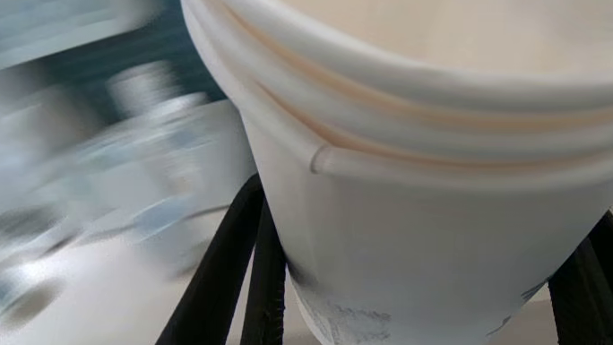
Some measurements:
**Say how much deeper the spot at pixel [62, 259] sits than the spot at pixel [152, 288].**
~13.5 cm.

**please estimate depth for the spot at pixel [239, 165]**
~83.4 cm.

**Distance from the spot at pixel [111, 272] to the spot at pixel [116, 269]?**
~0.8 cm.

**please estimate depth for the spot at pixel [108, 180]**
~83.6 cm.

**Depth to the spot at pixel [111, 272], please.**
~81.2 cm.

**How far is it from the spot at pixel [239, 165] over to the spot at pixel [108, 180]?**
~17.9 cm.

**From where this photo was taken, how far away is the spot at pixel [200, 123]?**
~81.0 cm.

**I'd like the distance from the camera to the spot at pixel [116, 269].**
~81.5 cm.

